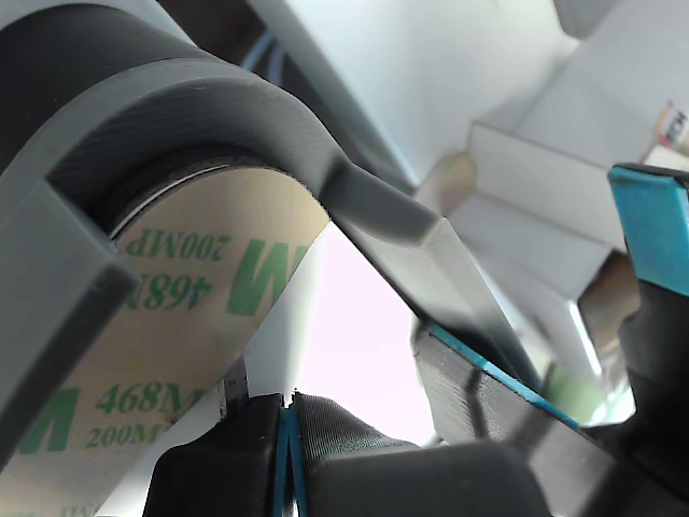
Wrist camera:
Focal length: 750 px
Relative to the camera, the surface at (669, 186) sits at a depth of 14.2 centimetres.
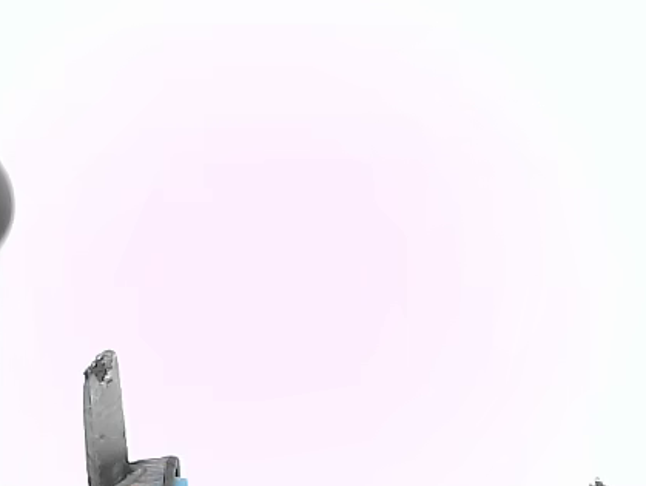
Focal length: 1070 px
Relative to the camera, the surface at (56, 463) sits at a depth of 29.9 centimetres.
